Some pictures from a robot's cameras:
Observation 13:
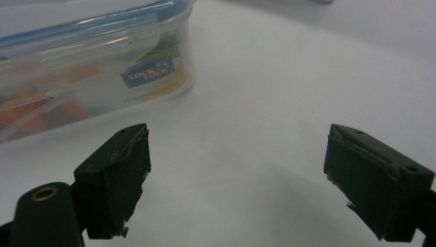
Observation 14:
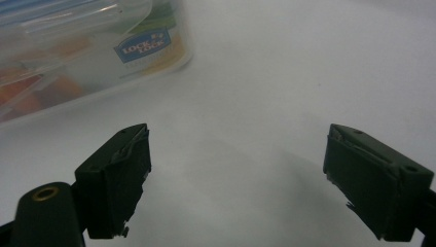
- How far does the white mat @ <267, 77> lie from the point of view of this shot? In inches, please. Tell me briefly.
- Roughly 5.8 in from the viewpoint.
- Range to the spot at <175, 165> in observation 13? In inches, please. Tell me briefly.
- Estimated at 5.4 in.
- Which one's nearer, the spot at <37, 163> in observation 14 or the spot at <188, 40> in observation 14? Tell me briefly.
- the spot at <37, 163> in observation 14
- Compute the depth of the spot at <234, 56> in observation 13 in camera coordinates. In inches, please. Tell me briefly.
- I'd estimate 7.1 in.
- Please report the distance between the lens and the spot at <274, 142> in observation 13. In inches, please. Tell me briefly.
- Looks like 5.6 in.
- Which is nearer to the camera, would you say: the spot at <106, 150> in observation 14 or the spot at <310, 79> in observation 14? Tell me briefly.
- The spot at <106, 150> in observation 14 is nearer.
